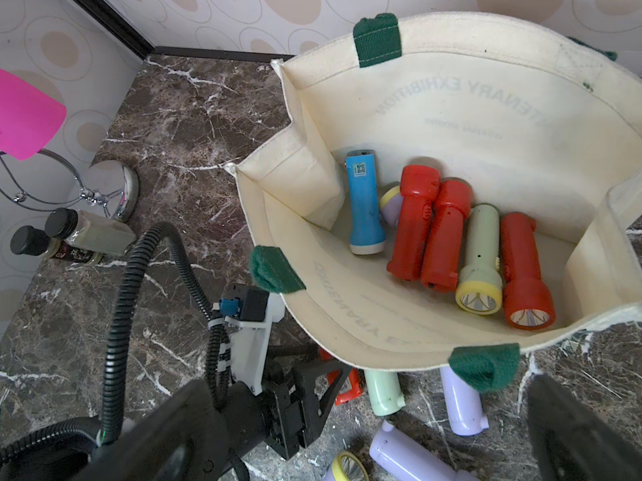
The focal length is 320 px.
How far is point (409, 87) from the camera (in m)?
0.31
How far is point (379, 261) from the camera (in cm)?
40.5
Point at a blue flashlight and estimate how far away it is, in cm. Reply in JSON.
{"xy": [364, 205], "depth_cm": 39.9}
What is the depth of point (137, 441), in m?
0.07
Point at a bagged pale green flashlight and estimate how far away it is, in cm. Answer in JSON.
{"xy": [480, 260], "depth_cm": 34.0}
